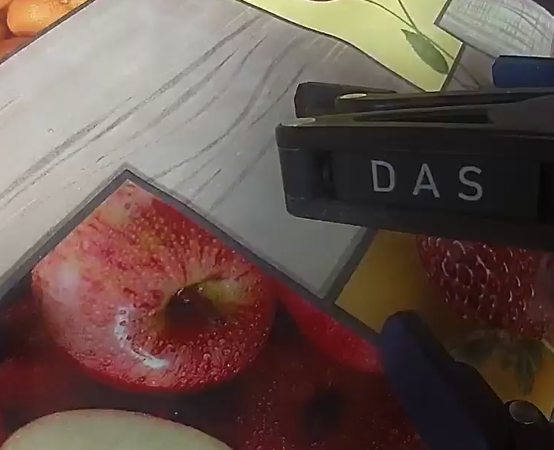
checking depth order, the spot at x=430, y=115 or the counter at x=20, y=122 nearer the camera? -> spot at x=430, y=115
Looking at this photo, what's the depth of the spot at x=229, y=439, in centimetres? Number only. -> 9.9
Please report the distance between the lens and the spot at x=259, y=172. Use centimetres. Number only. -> 14.0
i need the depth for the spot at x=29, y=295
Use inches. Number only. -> 4.3
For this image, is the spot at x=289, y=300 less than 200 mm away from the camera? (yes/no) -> yes
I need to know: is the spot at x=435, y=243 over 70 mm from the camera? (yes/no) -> yes
